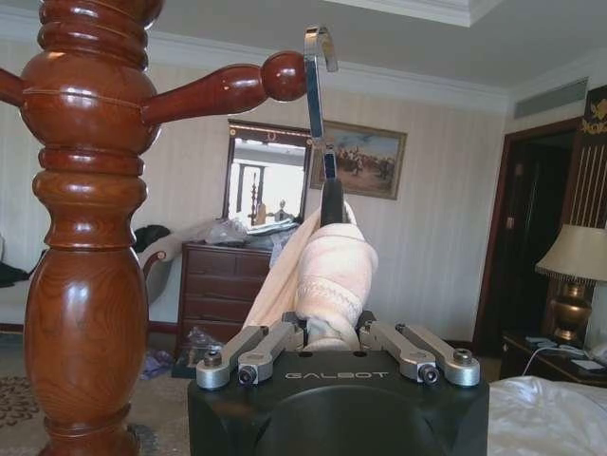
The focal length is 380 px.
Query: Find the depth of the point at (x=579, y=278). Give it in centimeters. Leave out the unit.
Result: 217.1
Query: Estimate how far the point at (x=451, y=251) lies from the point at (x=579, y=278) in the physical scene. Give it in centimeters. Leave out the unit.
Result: 140.5
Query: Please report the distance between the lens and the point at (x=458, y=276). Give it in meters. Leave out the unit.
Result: 3.589
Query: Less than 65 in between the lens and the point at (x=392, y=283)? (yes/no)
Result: no
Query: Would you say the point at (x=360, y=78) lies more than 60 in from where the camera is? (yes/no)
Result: yes
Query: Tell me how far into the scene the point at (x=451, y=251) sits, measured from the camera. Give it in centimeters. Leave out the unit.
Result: 355.7
